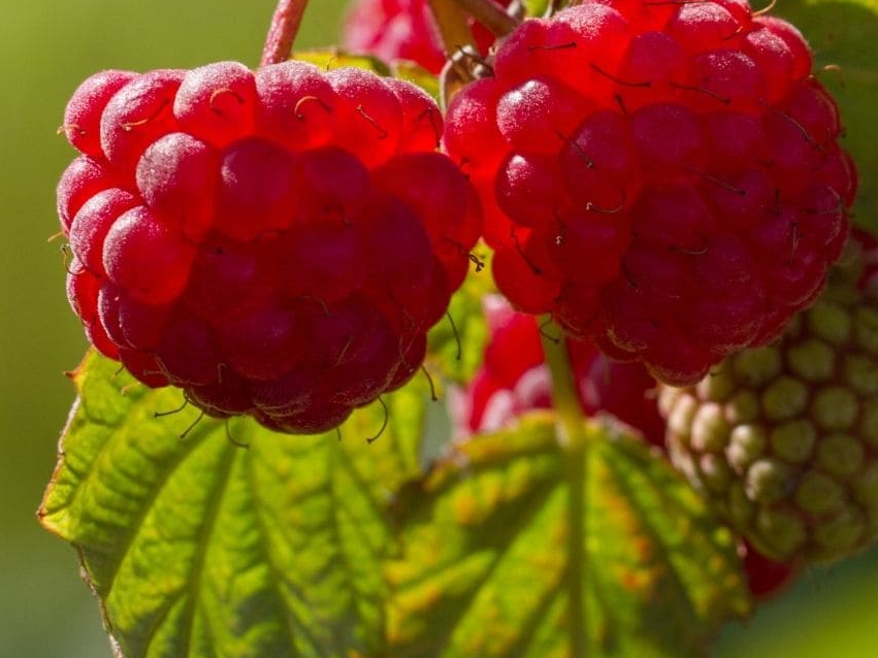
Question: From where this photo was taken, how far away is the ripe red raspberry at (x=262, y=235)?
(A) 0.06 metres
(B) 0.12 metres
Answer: (B)

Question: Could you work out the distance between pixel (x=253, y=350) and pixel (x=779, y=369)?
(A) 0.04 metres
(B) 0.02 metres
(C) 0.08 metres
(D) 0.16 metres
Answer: (A)

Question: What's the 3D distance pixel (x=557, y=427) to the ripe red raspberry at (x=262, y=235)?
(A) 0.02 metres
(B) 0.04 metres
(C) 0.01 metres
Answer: (B)

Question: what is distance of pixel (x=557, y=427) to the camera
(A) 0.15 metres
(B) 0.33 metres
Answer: (A)

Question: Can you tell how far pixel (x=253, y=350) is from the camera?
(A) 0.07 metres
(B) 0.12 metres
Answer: (B)

